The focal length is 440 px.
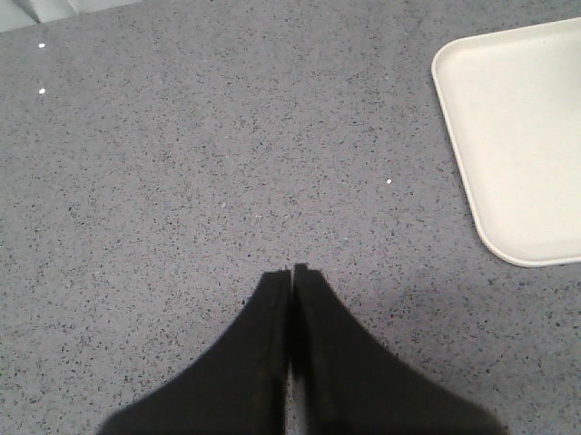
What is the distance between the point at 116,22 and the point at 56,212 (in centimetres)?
25.4

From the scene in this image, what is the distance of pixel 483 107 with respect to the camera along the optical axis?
1.275ft

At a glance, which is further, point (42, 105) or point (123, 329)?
point (42, 105)

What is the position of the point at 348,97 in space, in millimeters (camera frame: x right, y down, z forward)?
(54, -95, 424)

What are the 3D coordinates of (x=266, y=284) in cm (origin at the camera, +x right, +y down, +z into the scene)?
(-0.6, 2.1, 11.0)

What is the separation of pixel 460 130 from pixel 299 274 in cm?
30.9

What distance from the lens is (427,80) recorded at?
0.42 m

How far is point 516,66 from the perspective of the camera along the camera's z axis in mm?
402

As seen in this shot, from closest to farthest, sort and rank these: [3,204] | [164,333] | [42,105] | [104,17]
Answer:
1. [164,333]
2. [3,204]
3. [42,105]
4. [104,17]

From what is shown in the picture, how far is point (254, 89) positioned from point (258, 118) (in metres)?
0.04

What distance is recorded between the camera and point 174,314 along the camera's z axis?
352mm

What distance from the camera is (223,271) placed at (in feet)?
1.19

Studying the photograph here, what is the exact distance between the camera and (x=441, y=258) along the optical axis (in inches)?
13.21

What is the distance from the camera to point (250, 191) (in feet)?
1.29

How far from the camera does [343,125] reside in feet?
1.34

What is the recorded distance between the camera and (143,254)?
0.38m

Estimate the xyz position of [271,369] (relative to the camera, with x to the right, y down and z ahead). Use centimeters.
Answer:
(-0.3, 2.8, 7.2)

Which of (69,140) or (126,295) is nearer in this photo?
(126,295)

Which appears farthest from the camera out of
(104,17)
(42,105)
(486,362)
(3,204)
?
(104,17)

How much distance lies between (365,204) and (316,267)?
67 mm

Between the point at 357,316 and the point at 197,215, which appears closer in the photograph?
the point at 357,316

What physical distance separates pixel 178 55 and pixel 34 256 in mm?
252

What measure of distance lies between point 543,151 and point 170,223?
0.32 meters
